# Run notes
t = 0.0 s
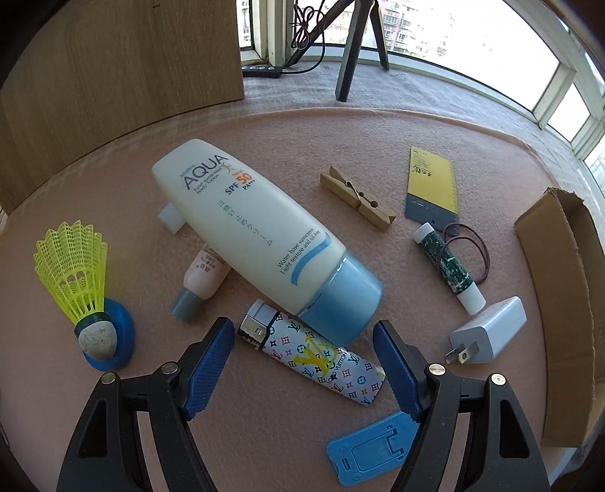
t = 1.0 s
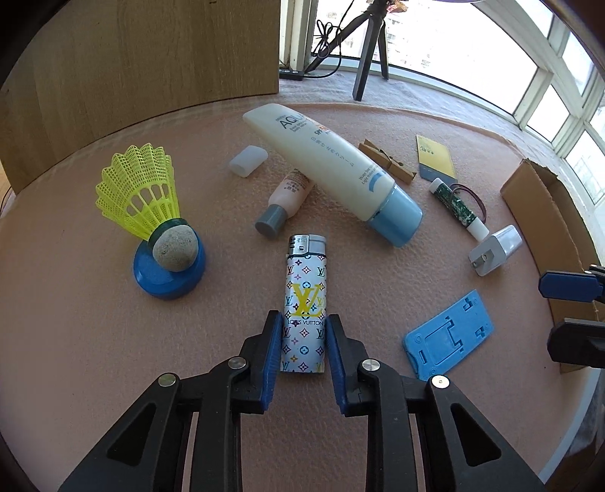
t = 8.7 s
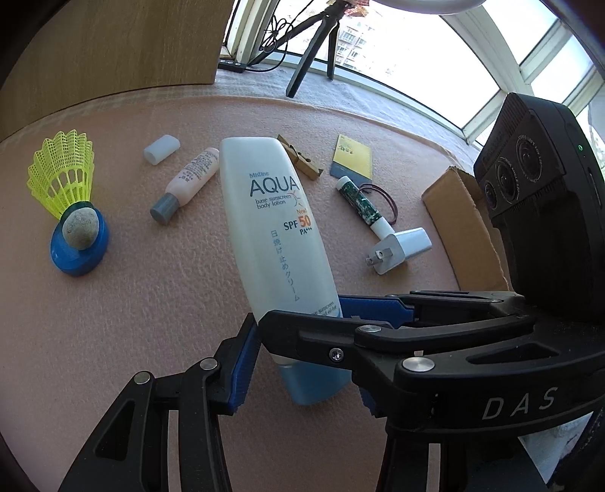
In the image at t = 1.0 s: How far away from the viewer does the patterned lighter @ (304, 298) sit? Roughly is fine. 12 centimeters
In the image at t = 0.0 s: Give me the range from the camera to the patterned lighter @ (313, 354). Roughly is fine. 11 centimeters
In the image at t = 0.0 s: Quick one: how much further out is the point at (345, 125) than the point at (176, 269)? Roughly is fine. 6 centimeters
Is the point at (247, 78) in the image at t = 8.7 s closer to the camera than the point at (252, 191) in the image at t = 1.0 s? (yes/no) no
